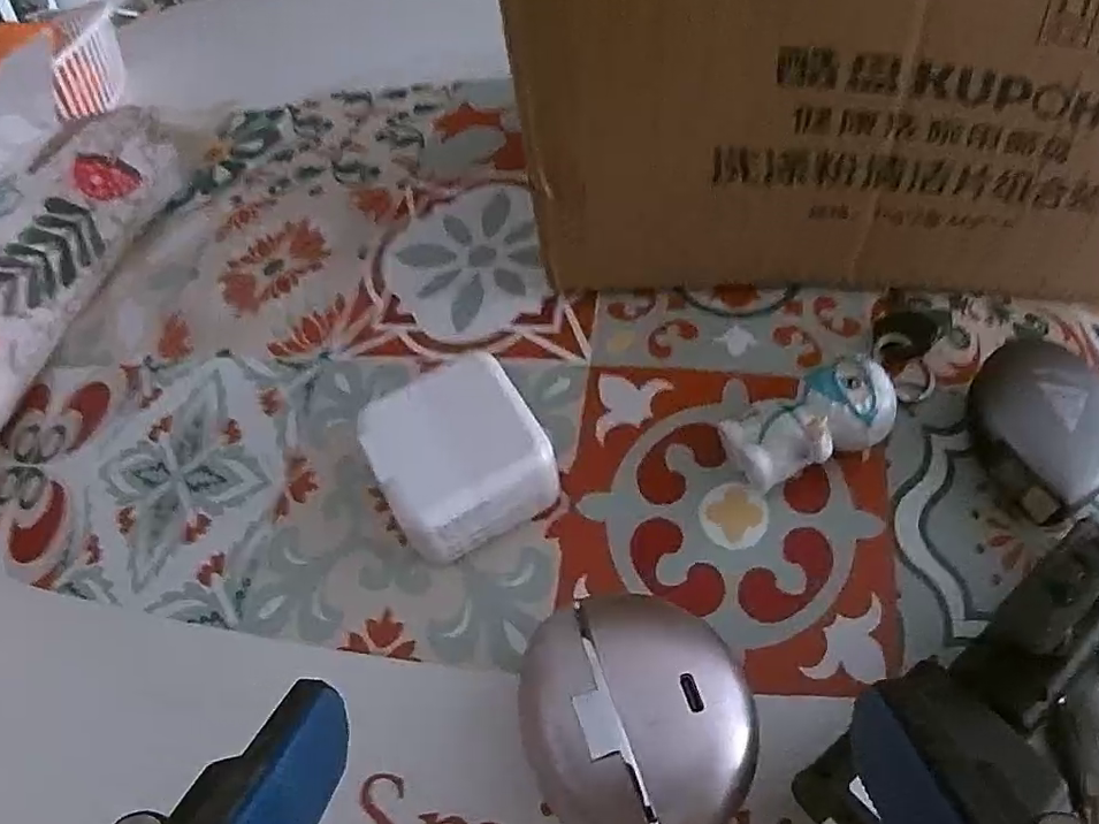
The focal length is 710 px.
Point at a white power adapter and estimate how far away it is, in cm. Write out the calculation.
Pixel: (457, 457)
Edges: (419, 378), (502, 535)
Size in the image = sqrt((502 - 419)^2 + (535 - 378)^2) = 178 px
True size ≈ 4.8 cm
Depth = focal length * true size / size in the image = 710 * 4.8 / 178 = 19.1 cm
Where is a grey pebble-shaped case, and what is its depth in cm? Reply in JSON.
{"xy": [1045, 429], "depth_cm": 17.2}
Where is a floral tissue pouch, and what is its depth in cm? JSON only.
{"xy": [21, 280], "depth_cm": 22.0}
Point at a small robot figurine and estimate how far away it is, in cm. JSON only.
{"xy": [821, 424], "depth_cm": 18.2}
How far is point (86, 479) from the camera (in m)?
0.22
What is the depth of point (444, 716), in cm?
17.5
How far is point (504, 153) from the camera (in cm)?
28.4
